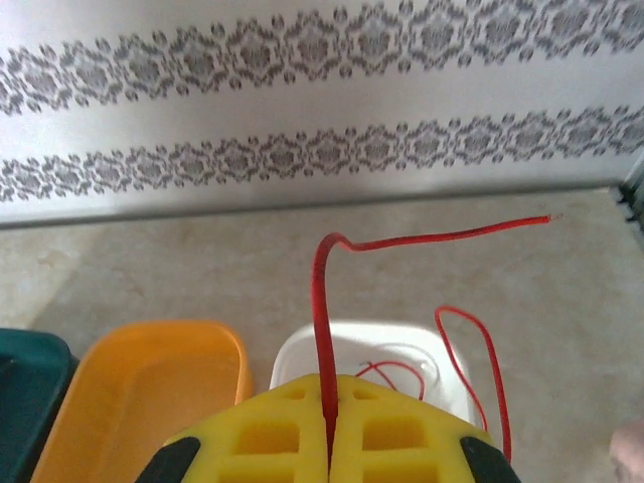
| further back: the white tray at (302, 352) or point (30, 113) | Point (30, 113) |
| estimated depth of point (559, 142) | 47.0 centimetres |
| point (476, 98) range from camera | 42.8 centimetres |
